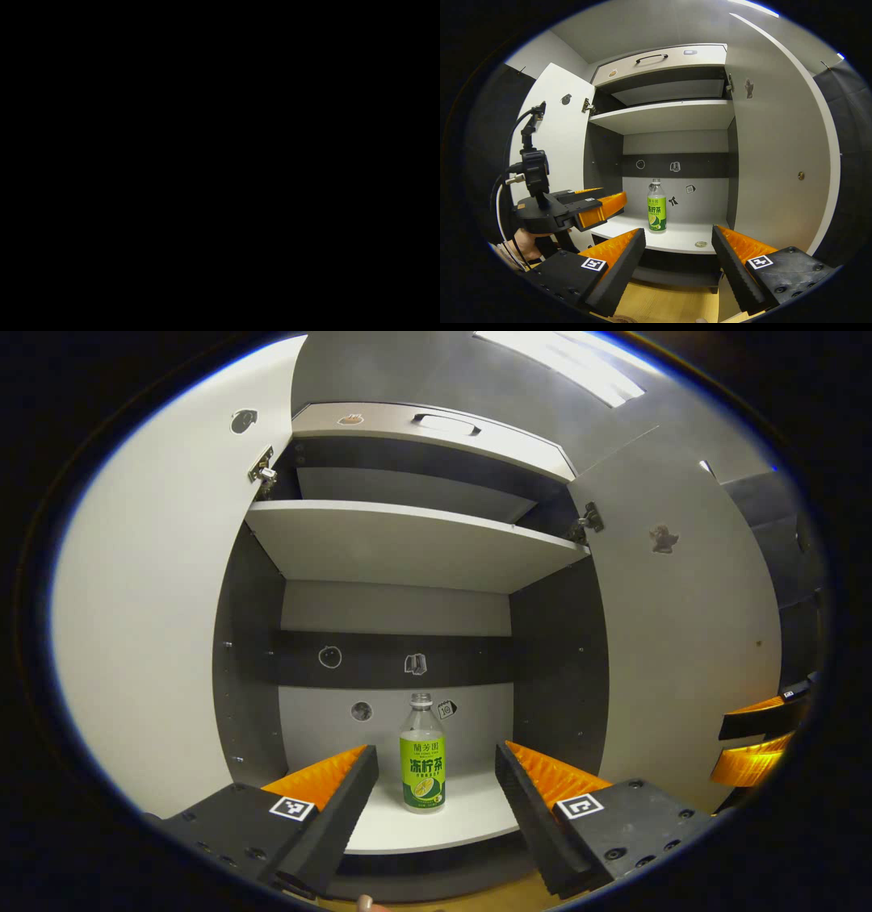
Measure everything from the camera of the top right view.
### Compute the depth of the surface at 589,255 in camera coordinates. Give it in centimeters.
8.0 cm

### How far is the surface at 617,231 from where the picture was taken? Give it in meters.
0.434 m

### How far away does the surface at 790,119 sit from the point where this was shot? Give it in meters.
0.087 m

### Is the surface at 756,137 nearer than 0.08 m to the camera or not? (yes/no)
No

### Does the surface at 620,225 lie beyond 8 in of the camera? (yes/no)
Yes

